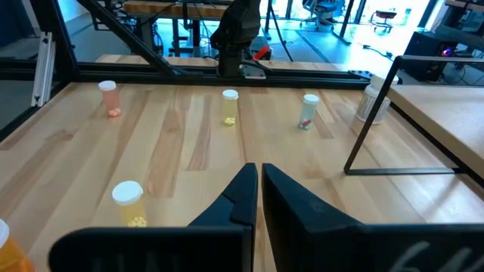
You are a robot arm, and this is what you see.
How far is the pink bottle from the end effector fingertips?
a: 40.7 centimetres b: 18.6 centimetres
a
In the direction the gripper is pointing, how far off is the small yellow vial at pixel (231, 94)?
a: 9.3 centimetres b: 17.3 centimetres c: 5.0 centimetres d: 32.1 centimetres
d
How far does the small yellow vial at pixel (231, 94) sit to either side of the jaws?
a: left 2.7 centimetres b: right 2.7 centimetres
a
